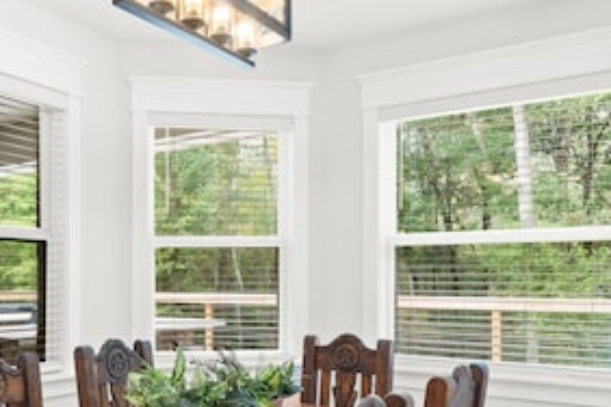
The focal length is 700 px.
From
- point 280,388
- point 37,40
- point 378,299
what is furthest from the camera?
point 378,299

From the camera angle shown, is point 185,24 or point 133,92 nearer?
point 185,24

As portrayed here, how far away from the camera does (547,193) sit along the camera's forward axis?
3.89 metres

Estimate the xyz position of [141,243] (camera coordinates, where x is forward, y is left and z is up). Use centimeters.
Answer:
(394, 94, -22)

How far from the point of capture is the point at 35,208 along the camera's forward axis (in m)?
3.53

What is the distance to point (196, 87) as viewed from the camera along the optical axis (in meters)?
4.12

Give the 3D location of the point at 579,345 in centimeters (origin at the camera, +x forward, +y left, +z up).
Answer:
(375, -133, -73)

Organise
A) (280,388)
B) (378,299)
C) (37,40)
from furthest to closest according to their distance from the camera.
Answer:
(378,299) → (37,40) → (280,388)

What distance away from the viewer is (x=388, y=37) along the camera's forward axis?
14.0ft

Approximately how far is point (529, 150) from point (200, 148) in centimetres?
175

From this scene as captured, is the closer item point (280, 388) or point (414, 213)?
point (280, 388)

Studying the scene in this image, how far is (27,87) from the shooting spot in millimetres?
3409

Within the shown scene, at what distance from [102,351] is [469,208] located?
7.36 ft

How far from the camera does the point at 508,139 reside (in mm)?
3998

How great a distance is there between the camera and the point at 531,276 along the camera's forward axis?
153 inches

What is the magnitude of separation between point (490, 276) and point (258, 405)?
2.30 metres

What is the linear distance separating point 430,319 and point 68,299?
2.01m

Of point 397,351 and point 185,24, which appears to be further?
point 397,351

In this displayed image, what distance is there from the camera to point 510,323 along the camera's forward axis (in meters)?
3.90

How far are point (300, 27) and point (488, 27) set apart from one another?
962 mm

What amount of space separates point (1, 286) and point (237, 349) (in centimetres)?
147

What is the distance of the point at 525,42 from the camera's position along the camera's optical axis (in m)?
3.94

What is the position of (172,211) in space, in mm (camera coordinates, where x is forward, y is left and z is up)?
(4086, 786, -42)
